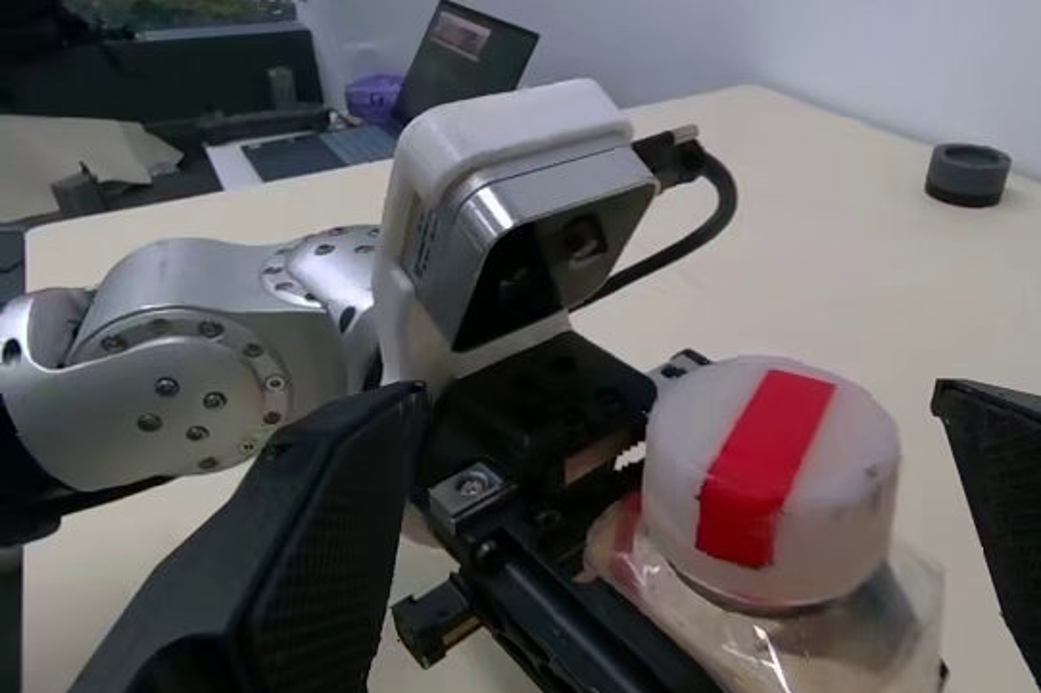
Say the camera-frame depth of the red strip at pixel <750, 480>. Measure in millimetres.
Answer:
Approximately 103 millimetres.
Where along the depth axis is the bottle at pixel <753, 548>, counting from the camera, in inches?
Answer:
Somewhere near 4.1 inches.
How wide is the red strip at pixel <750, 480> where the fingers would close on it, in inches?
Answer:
Looks like 0.5 inches.
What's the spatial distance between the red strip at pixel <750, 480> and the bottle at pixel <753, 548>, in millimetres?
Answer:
~9 millimetres
